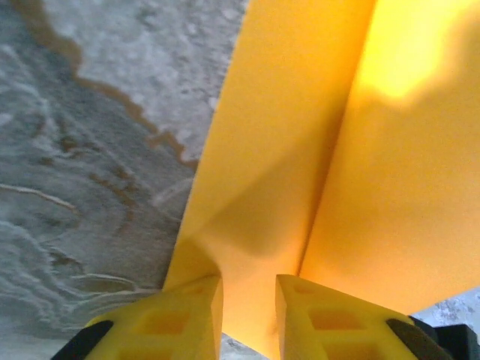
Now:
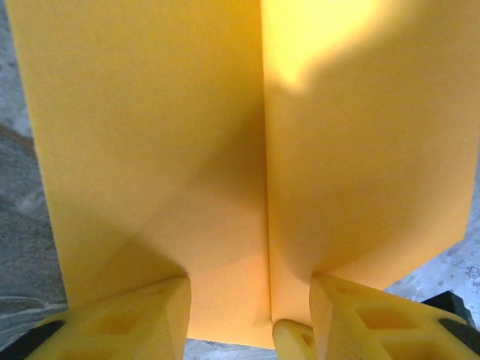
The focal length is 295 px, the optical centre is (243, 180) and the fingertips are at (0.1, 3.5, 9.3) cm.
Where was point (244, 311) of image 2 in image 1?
[262, 316]
